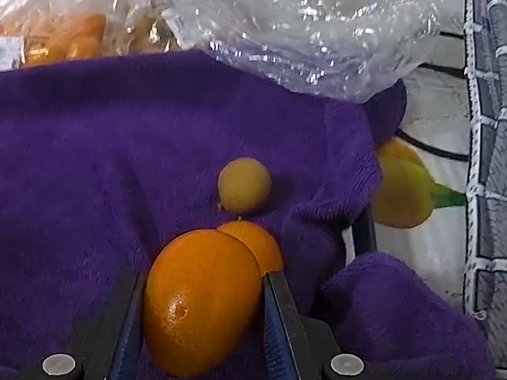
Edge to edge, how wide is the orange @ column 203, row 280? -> About 2.9cm.
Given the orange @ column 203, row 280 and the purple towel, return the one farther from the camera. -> The purple towel.
